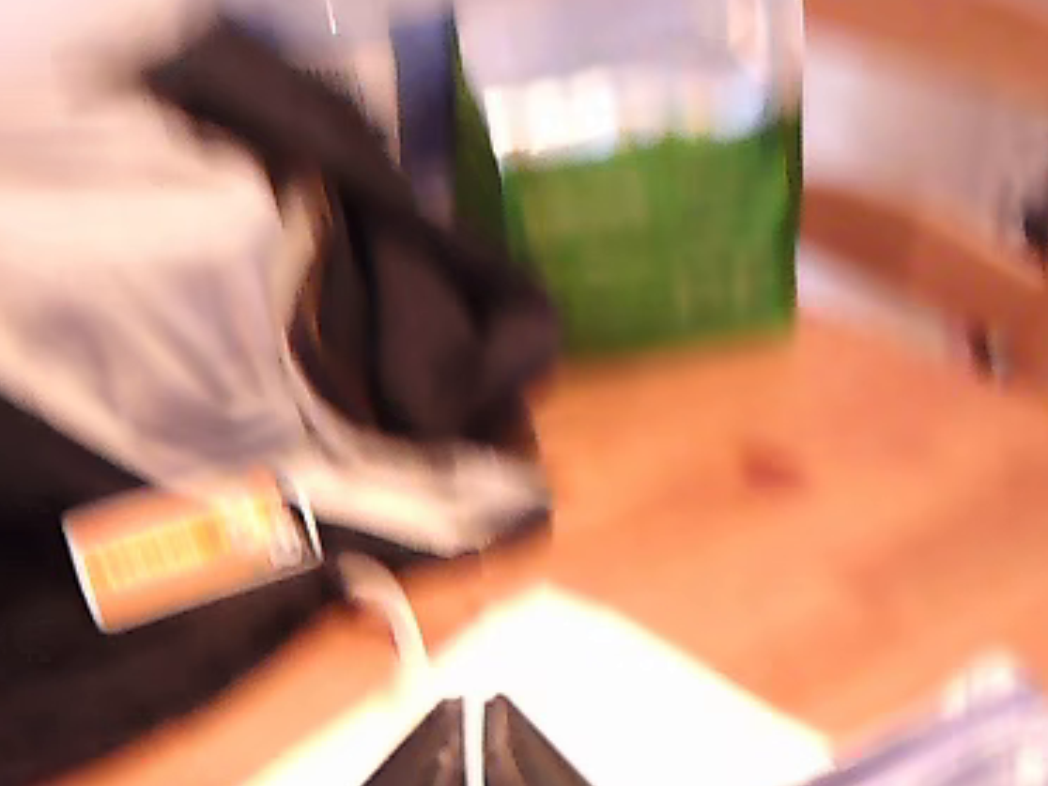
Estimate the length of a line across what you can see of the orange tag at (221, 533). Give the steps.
Physical size ~ 10.0 cm
Endpoints: (76, 575), (306, 509)
Size in pixels = sqrt((306 - 76)**2 + (575 - 509)**2) = 239 px
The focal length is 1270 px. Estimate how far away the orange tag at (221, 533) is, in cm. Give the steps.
Depth = focal length * physical size / size in pixels = 1270 * 10.0 / 239 = 53.1 cm
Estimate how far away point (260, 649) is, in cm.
49.4
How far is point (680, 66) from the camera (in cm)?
63.6
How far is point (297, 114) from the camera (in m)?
0.630
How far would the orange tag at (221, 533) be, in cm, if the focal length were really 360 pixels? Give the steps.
Depth = focal length * physical size / size in pixels = 360 * 10.0 / 239 = 15.1 cm
